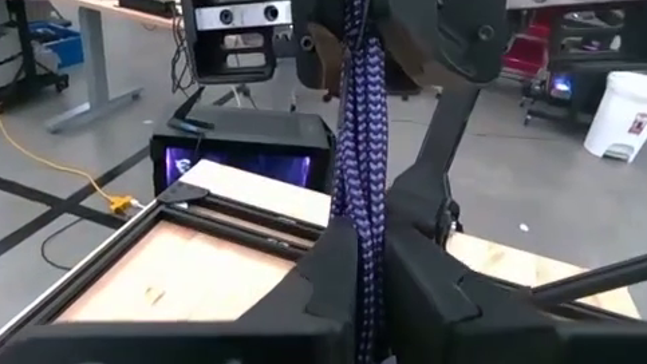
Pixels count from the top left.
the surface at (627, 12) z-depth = 15.5 centimetres
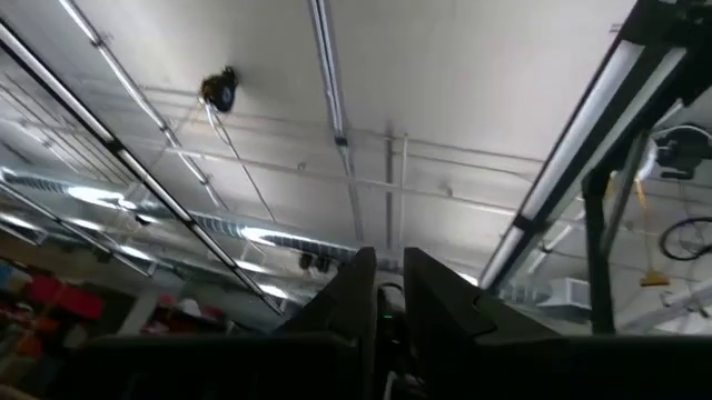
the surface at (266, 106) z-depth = 278.1 centimetres
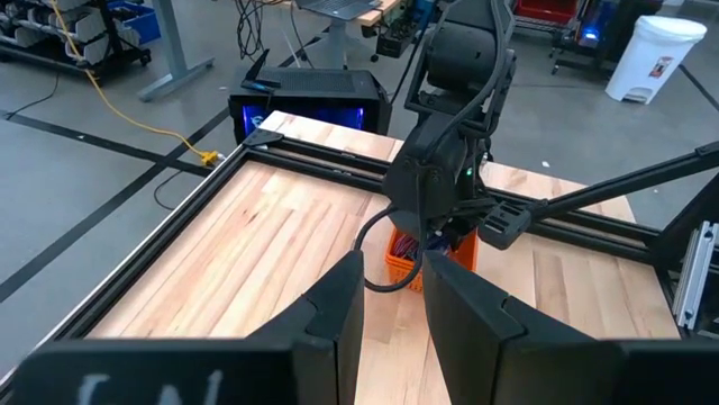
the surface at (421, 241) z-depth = 37.2 centimetres
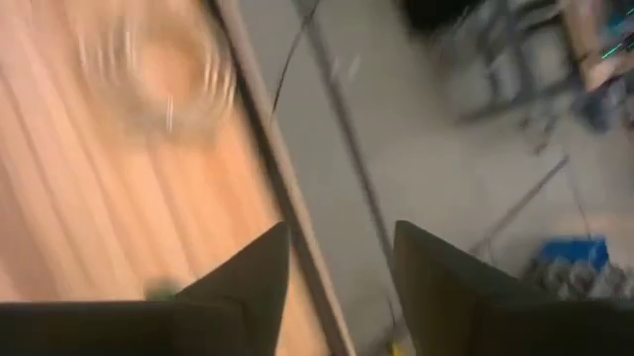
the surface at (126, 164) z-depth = 33.2 centimetres
